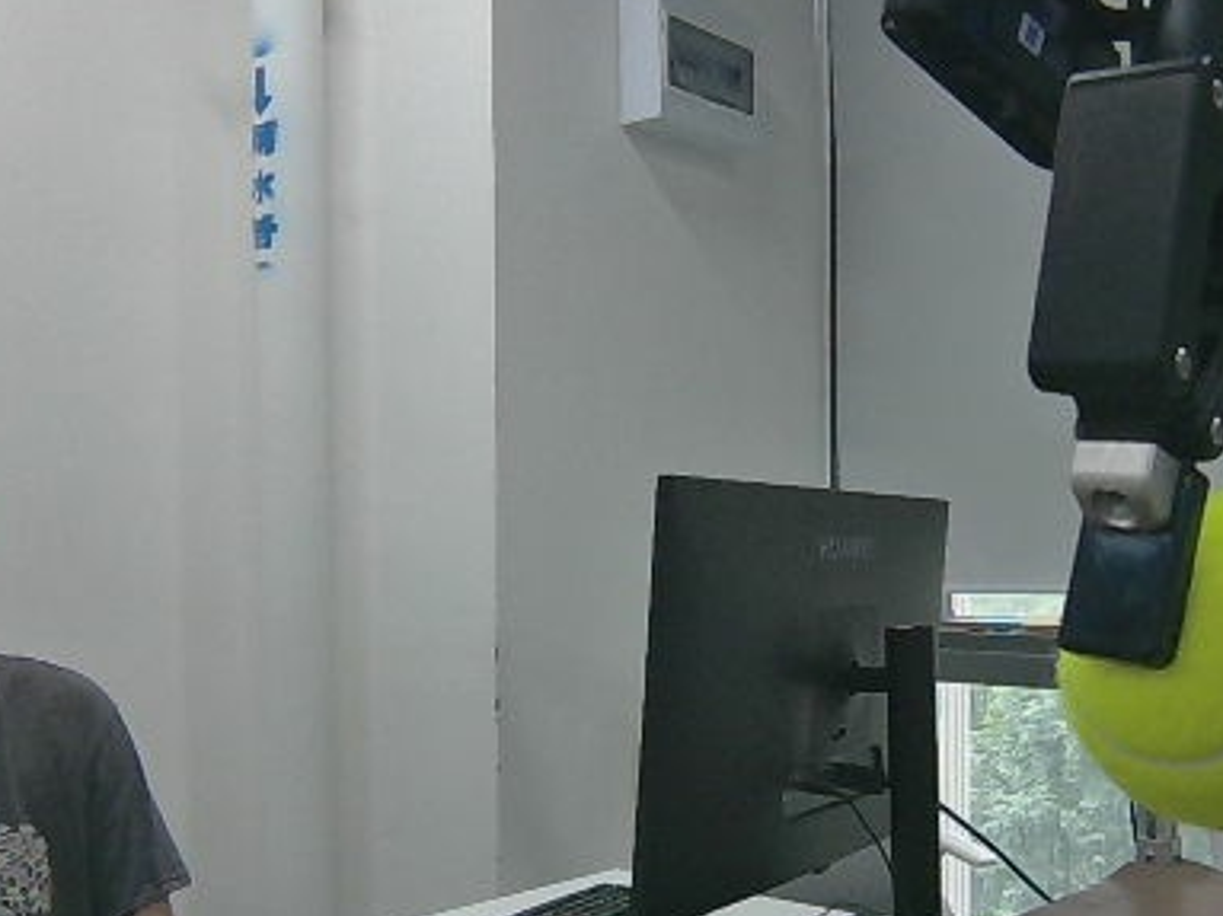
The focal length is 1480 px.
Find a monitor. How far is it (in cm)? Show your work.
Pixel: (796, 595)
Endpoints: (787, 882), (812, 490)
Size in pixels = √((812 - 787)² + (882 - 490)²) = 393 px
True size ≈ 31.4 cm
Depth = focal length × true size / size in pixels = 1480 × 31.4 / 393 = 118.2 cm
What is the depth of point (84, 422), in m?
2.41
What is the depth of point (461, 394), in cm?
243.2
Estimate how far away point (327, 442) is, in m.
2.59
